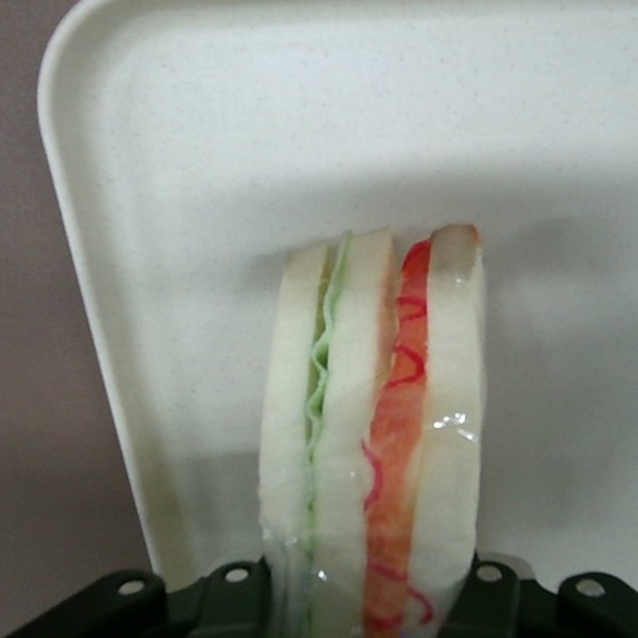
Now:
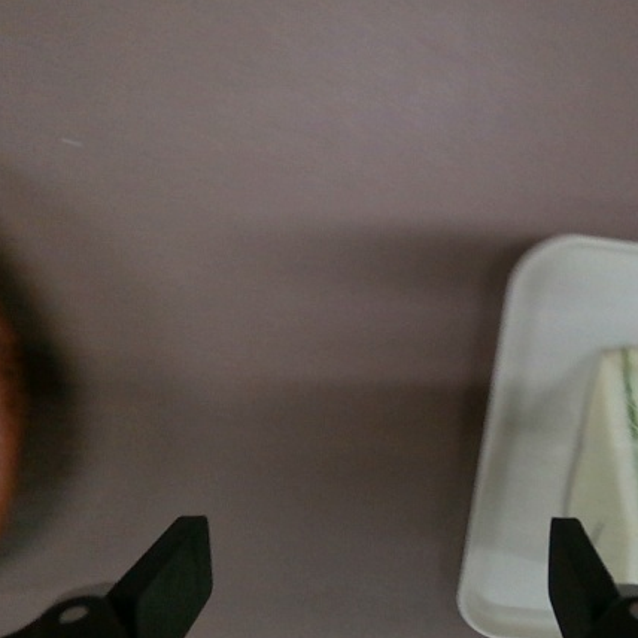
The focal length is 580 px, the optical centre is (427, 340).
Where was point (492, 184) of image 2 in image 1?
out of view
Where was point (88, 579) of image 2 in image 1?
out of view
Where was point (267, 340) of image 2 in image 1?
out of view
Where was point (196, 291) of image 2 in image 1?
out of view
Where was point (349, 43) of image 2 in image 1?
out of view
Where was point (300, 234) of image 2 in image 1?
out of view
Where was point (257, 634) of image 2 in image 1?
out of view
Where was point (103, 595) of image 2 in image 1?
on the gripper
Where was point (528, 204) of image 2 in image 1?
out of view
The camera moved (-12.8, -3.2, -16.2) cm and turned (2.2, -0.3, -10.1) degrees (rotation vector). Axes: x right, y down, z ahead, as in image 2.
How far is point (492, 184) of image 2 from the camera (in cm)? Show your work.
Same point in image 1: out of view, so can't triangulate
Estimated depth ~ 30.6 cm
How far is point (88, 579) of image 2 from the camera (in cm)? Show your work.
Same point in image 1: out of view, so can't triangulate
Estimated depth ~ 38.5 cm
